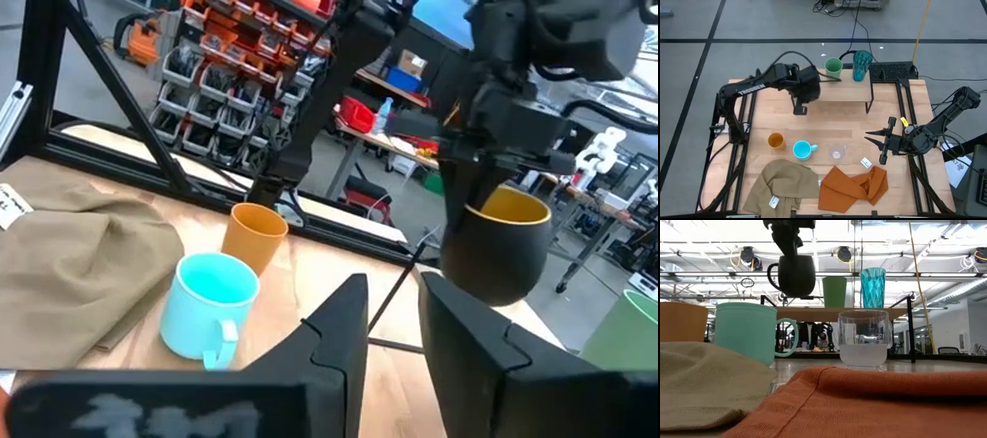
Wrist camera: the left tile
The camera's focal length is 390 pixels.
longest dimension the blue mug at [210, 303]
Around 0.112 m, longest side.
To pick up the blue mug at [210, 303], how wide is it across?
My estimate is 0.080 m.
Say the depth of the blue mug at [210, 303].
Depth: 0.370 m.
